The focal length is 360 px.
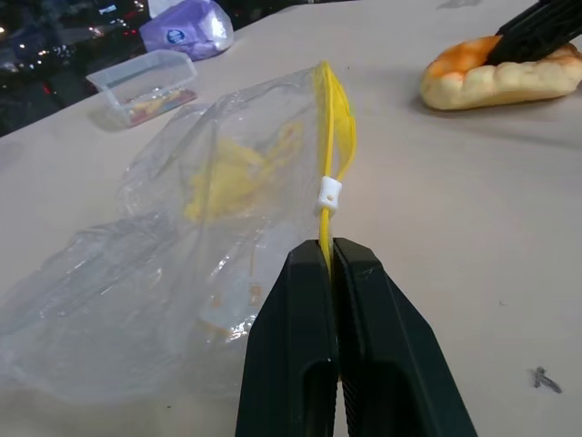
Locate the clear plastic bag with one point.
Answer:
(227, 228)

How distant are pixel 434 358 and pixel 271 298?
0.105 ft

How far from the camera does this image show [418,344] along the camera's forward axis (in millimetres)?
62

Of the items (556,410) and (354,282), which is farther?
(556,410)

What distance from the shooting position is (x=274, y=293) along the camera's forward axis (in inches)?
2.94

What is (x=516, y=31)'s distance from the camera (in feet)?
0.746

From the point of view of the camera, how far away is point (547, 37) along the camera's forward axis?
218mm

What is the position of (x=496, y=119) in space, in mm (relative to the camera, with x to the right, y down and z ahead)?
(138, -70, 240)

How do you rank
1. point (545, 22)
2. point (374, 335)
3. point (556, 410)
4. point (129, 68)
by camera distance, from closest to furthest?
point (374, 335), point (556, 410), point (545, 22), point (129, 68)

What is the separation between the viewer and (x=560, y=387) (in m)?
0.115

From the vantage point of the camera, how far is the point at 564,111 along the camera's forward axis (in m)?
0.232

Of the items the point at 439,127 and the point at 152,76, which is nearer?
the point at 439,127

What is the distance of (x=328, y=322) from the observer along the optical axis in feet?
0.210

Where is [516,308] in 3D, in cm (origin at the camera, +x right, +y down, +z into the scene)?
(8.7, 3.3, 13.8)

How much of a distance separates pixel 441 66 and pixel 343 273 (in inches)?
9.38

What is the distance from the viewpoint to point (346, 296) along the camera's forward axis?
0.073 meters

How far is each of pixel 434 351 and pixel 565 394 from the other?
0.288 feet

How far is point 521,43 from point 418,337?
24.5 cm
